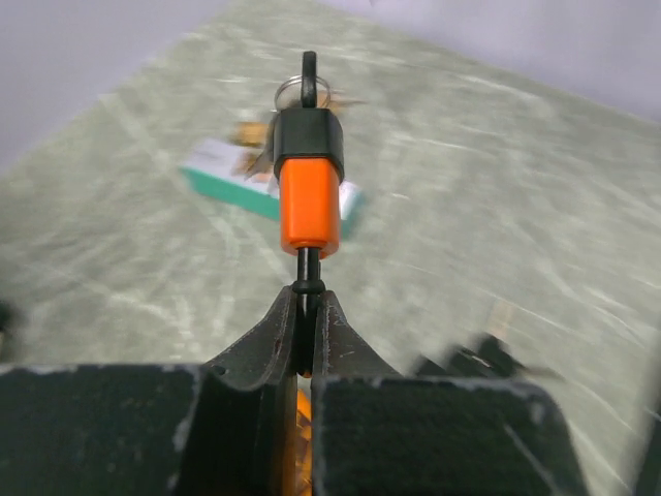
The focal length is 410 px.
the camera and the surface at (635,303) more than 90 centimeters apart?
No
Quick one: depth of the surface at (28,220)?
Seen from the camera, the surface at (28,220) lies at a depth of 45.2 centimeters.
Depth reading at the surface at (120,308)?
Along the camera's viewing axis, the surface at (120,308) is 39.5 centimeters out.
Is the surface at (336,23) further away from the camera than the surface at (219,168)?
Yes
